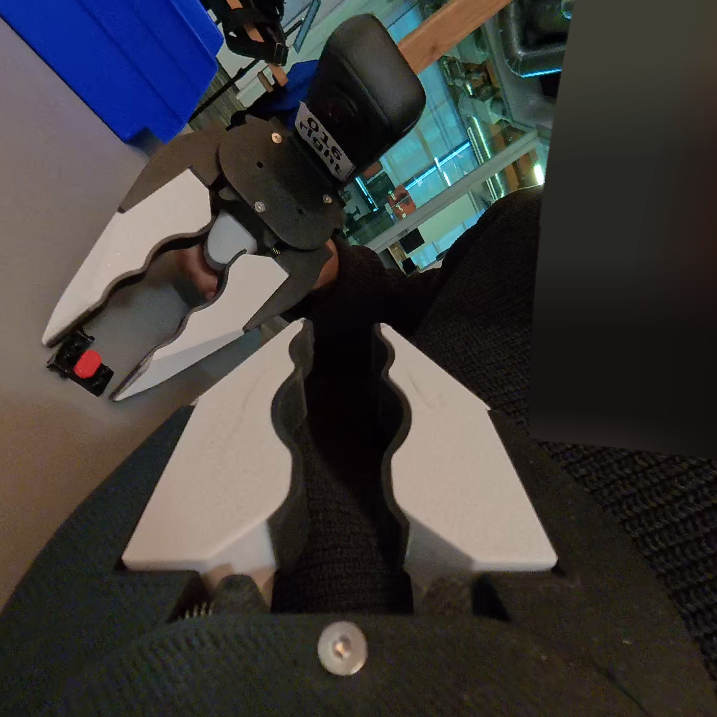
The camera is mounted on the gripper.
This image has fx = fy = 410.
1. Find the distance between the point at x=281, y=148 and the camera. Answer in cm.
22 cm
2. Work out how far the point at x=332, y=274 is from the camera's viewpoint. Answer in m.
0.33 m
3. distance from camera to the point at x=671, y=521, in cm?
18 cm
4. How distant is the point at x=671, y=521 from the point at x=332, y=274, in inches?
10 in
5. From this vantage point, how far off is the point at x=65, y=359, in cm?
17 cm
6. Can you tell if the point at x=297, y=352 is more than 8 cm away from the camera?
yes
